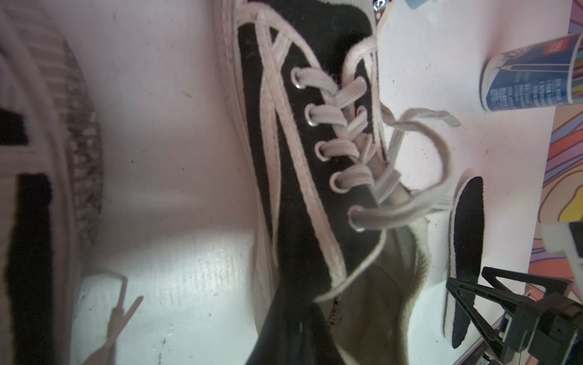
depth to the black insole near (x=467, y=237) = 283 mm
depth to the point at (x=271, y=46) = 84 mm
depth to the point at (x=521, y=318) = 202 mm
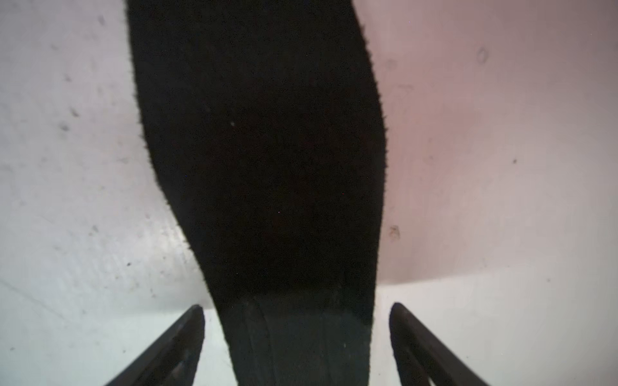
depth to the black insole near (x=260, y=150) = 80 mm
depth to the point at (x=201, y=293) = 101 mm
depth to the point at (x=324, y=148) = 82 mm
